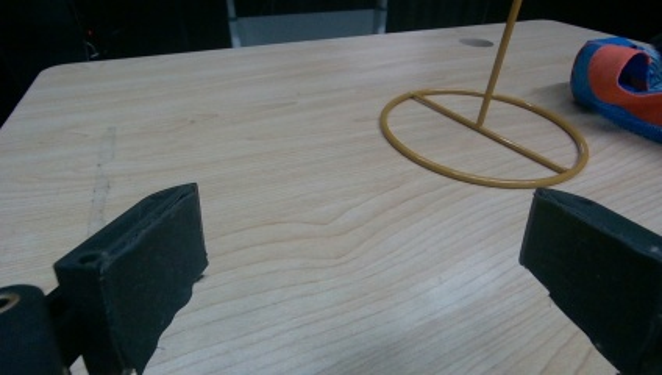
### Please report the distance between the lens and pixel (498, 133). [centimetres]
Around 27.7 centimetres.

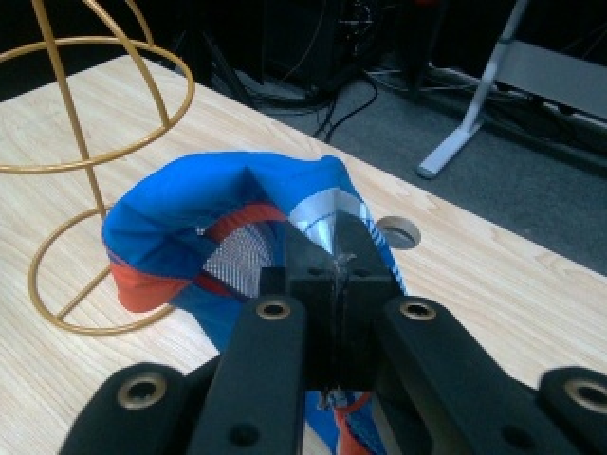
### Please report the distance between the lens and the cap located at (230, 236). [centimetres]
Around 14.6 centimetres.

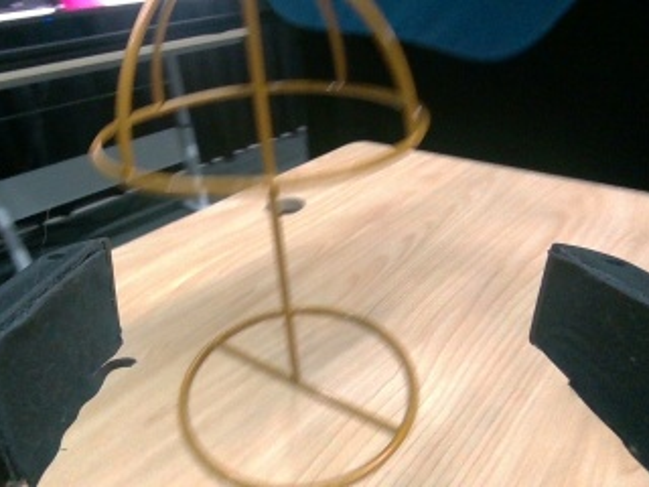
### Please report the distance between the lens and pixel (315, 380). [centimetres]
Around 30.3 centimetres.

